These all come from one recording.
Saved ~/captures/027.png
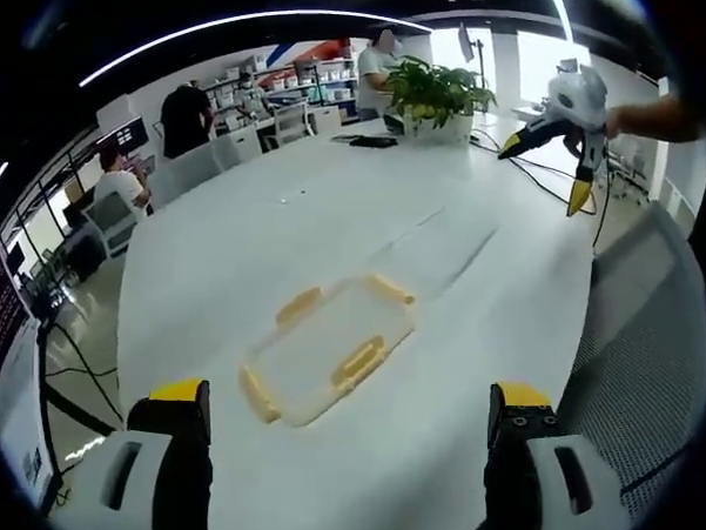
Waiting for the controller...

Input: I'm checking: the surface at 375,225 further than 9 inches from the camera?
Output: Yes
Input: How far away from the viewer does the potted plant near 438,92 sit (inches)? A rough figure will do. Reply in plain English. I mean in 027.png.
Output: About 25 inches.
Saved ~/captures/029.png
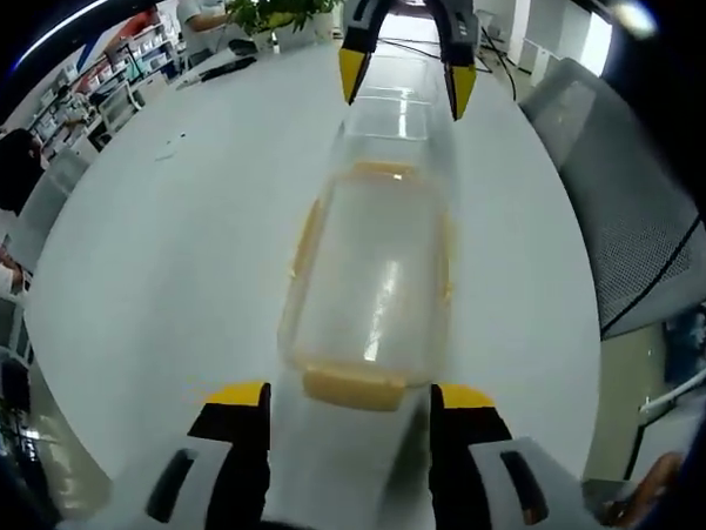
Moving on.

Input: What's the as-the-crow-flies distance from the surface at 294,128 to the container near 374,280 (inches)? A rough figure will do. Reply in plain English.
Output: 9 inches
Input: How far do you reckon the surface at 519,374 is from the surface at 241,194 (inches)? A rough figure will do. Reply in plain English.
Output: Around 12 inches.
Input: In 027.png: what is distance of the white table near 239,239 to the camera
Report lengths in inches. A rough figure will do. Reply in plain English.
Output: About 17 inches from the camera.
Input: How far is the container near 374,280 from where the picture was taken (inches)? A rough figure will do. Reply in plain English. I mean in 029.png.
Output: Estimated at 7 inches.
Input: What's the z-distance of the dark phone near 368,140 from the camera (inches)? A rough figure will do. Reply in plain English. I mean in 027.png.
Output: It's about 32 inches away.
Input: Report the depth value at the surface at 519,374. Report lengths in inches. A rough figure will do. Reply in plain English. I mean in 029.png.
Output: Roughly 5 inches.
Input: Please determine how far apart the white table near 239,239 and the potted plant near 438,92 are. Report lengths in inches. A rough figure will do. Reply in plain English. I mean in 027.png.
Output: I get 29 inches.
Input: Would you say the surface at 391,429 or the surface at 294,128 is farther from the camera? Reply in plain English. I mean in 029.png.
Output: Probably the surface at 294,128.
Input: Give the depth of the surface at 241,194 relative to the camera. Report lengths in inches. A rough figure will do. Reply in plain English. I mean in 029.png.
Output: Estimated at 9 inches.
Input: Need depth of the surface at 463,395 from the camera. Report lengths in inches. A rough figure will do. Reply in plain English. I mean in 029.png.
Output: Around 3 inches.
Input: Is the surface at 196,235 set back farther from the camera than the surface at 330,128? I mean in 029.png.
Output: No
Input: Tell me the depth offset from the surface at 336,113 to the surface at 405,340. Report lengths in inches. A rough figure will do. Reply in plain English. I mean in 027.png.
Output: Approximately -118 inches.
